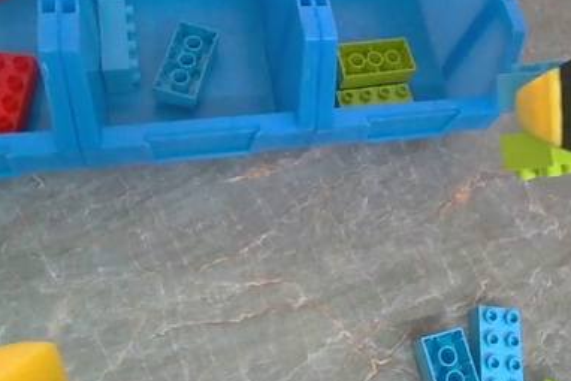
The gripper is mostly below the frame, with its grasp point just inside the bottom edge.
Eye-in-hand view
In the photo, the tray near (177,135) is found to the left of the gripper.
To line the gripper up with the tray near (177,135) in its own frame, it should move 11.8 cm left and 8.5 cm down.
